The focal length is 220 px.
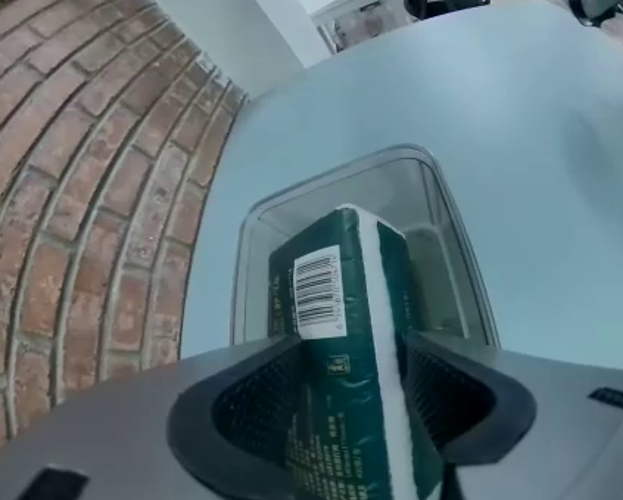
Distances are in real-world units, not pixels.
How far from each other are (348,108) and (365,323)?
31.6 centimetres

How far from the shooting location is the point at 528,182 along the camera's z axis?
131mm

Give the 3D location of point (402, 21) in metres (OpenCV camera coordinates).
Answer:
(0.747, -2.161, 1.344)

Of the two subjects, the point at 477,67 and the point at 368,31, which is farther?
the point at 368,31

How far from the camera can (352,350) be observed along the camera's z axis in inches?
3.57

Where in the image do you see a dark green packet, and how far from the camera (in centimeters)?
(340, 394), 8.8 centimeters

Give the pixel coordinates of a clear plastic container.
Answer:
(333,182)

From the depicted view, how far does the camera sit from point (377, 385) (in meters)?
0.084

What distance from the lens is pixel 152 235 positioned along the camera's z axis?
0.324 metres

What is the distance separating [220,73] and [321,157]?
0.471 metres

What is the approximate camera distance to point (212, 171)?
0.446 meters

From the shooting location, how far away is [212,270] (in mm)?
331

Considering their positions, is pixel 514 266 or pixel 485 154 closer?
pixel 514 266

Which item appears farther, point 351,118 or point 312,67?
point 312,67

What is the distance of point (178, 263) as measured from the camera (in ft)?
1.160

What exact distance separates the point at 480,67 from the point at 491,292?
30.3 cm

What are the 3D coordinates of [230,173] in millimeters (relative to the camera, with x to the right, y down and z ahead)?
(-157, -141, 407)

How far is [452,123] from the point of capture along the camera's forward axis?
18.9 centimetres

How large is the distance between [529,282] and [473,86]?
24.7 cm
